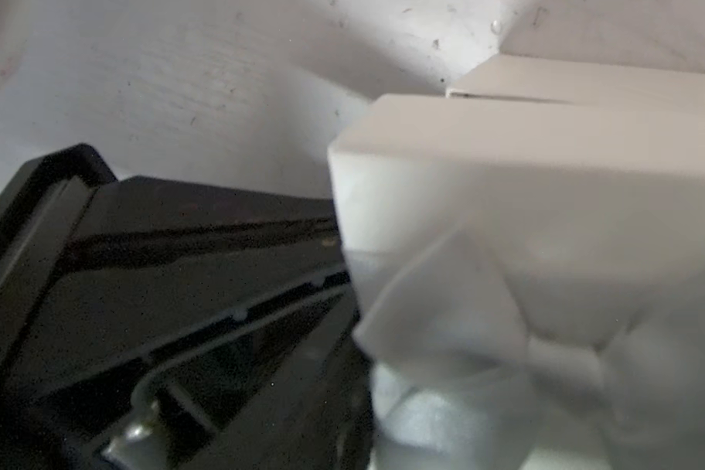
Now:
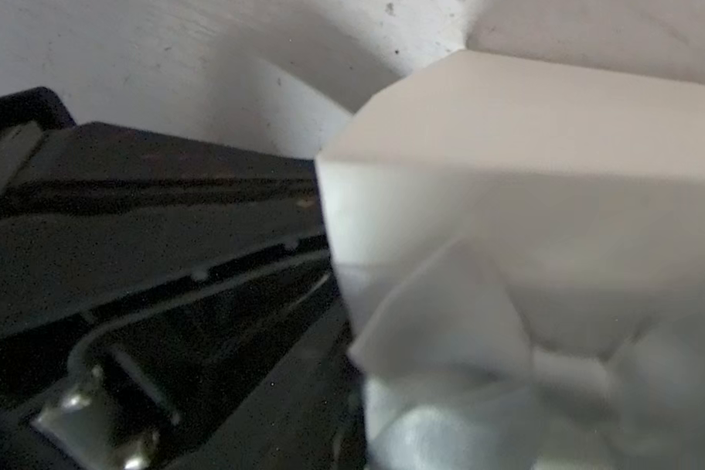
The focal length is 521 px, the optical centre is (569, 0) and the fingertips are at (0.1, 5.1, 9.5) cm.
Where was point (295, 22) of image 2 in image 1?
[351, 60]
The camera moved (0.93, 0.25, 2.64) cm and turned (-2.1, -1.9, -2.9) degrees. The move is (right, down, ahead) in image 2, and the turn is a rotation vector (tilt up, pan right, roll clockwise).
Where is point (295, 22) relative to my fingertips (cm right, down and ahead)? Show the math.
In image 1: (351, 60)
Lens distortion: small
Corrected for the turn = (351, 60) rotated by (2.1, 1.9, 2.9) degrees = (369, 30)
Shift in x = 369 - 295 = 74 px
Pixels from centre = 369 - 569 = -200 px
Depth = (focal length * move right - pixels from centre * move ahead) / shift = (521 * 0.93 - (-200) * 2.64) / 74 = (484.53 - (-528)) / 74 = 1012.53 / 74 = 13.7 cm
Right of the camera = (x - centre x) * depth / focal length = (295 - 569) * 13.7 / 521 = -7.2 cm
Down from the camera = (y - centre y) * depth / focal length = (22 - 0) * 13.7 / 521 = 0.6 cm
From the fingertips = (right, down, depth) - fingertips = (-7.2, 0.6, 13.7) - (0.1, 5.1, 9.5) = (-7.3, -4.5, 4.2) cm
Would the fingertips close on that exact spot? no
